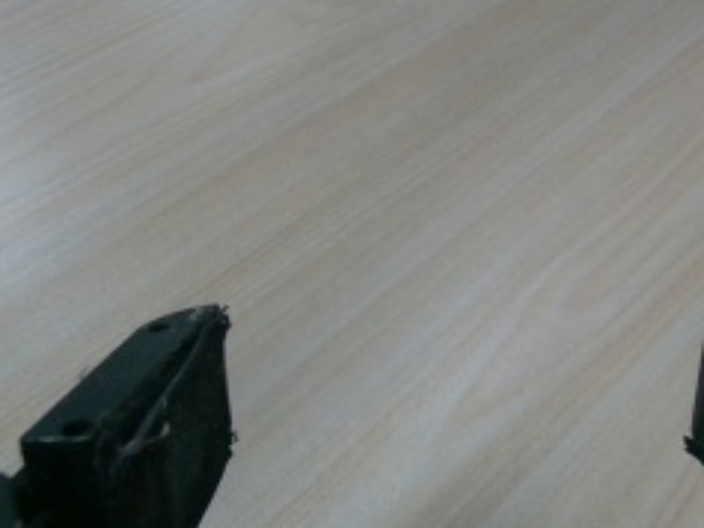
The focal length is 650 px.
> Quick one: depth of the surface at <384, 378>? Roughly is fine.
0.17 metres
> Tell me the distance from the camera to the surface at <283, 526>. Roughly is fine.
0.15 metres
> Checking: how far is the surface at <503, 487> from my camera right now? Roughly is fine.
0.15 metres
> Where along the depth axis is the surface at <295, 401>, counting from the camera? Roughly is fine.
0.17 metres
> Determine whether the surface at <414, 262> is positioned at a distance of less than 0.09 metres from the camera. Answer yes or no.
No
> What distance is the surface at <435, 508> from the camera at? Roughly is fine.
0.15 metres
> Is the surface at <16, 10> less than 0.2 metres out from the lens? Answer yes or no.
No
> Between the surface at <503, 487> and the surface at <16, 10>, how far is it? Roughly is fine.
0.30 metres
